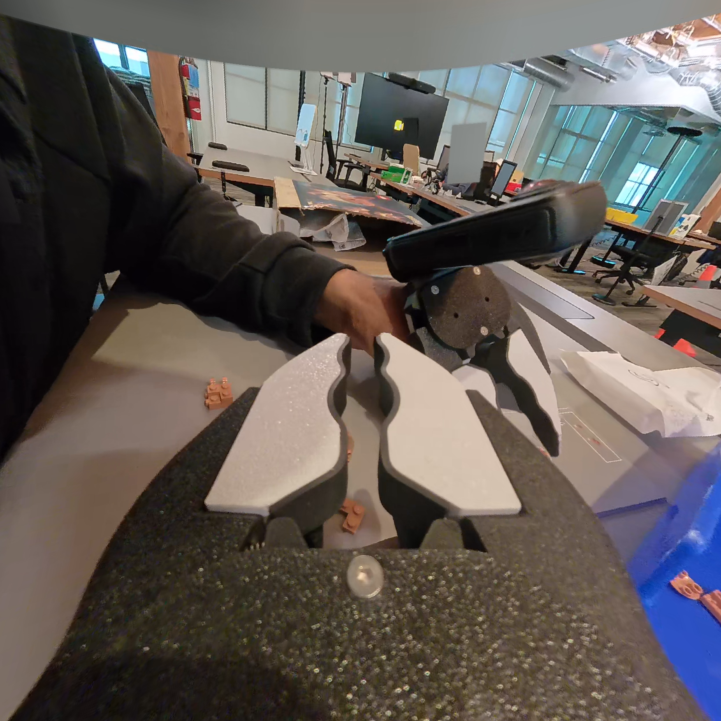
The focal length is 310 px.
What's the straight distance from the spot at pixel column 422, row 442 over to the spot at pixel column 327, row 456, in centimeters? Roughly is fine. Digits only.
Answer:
2
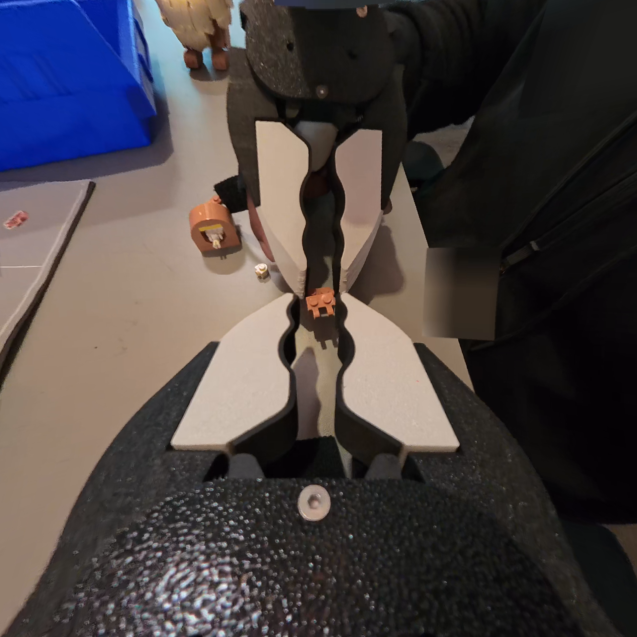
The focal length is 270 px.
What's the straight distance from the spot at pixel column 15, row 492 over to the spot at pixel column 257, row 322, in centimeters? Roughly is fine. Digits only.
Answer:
17
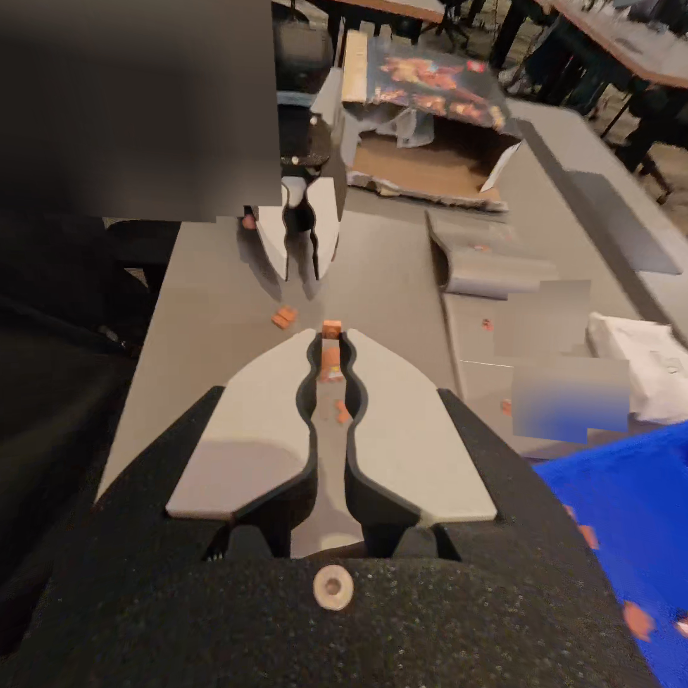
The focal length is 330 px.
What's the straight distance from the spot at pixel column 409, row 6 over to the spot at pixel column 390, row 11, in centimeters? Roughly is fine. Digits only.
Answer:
8
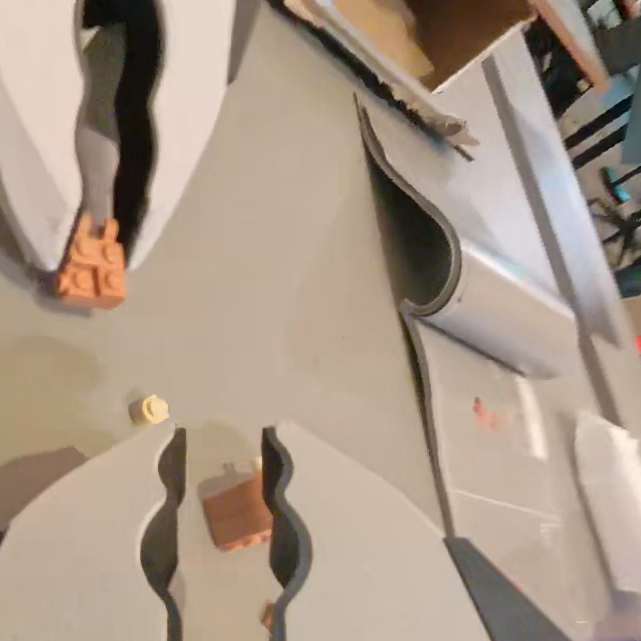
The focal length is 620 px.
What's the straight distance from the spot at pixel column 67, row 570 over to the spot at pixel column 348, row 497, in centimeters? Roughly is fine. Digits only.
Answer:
5
